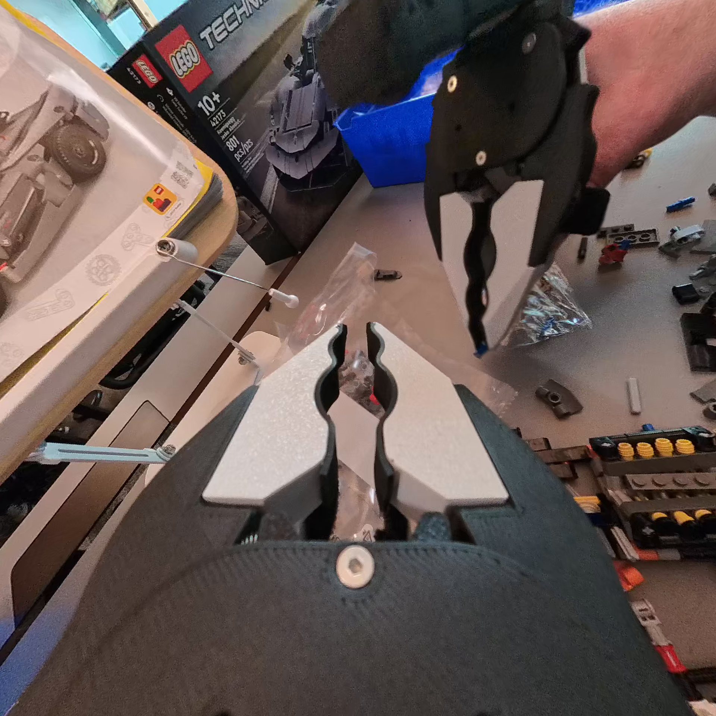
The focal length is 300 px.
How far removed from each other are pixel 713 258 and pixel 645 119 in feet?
0.41

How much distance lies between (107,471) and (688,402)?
591 mm

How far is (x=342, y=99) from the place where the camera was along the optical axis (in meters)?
0.12

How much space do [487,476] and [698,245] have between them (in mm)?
288

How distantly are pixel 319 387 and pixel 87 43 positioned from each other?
7239mm

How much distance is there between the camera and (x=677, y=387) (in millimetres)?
186

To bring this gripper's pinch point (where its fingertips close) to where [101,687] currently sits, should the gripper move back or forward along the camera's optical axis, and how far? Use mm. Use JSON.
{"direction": "back", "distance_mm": 114}

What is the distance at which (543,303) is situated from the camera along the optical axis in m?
0.25

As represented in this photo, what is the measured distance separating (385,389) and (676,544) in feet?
0.51

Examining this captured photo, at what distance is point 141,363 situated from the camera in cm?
116.9

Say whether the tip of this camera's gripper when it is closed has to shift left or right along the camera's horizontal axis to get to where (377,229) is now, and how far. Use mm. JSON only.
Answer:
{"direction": "right", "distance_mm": 27}

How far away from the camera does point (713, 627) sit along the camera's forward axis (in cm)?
13.6

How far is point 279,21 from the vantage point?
14.10 inches

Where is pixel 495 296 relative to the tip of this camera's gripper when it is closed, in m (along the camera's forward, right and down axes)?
(0.028, 0.082, -0.022)

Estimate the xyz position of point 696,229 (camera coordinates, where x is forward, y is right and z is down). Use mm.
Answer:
(219, 246, -93)

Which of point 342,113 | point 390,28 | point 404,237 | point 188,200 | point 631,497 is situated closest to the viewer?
point 390,28

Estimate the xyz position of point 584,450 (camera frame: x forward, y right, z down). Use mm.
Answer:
(182, 137, 56)

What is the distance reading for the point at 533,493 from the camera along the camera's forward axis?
6.4 centimetres

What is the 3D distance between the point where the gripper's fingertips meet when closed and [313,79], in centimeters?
45.0

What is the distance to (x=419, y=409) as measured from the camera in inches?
3.36

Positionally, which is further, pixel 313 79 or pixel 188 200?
pixel 313 79

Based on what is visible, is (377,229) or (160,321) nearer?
(377,229)

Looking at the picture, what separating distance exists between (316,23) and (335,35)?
1.433 ft

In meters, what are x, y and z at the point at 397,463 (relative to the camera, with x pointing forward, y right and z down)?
(0.070, 0.009, 0.025)

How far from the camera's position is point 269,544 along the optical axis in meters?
0.05

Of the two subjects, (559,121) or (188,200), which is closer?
(559,121)

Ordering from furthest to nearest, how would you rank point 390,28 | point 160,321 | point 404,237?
1. point 160,321
2. point 404,237
3. point 390,28
